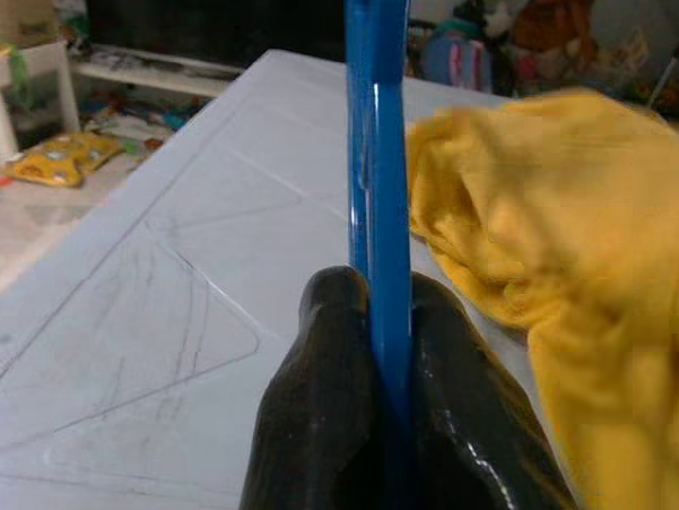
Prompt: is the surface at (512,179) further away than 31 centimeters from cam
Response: no

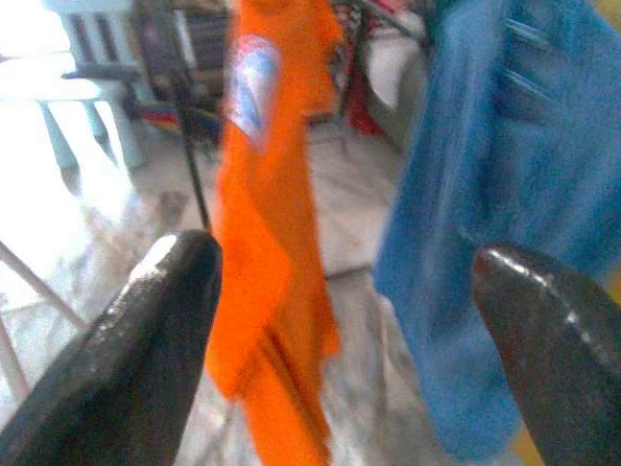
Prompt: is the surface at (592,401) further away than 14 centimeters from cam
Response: no

